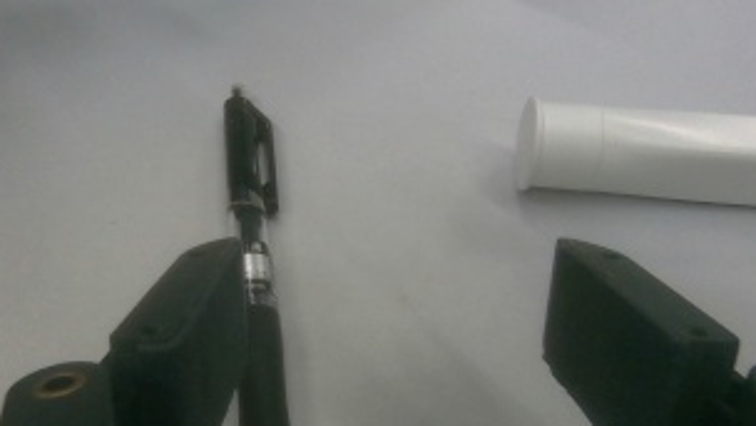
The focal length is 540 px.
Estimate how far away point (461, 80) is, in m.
0.200
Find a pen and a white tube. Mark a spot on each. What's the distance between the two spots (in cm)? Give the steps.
Pen: at (249, 133), depth: about 17.6 cm
White tube: at (724, 158), depth: about 14.3 cm
Difference across the image: about 13.3 cm
Depth difference = 17.6 - 14.3 = 3.3 cm
Distance = sqrt(difference across the image^2 + depth difference^2) = sqrt(13.3^2 + 3.3^2) = 13.7 cm
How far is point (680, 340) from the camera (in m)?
0.065
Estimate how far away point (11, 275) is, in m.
0.157
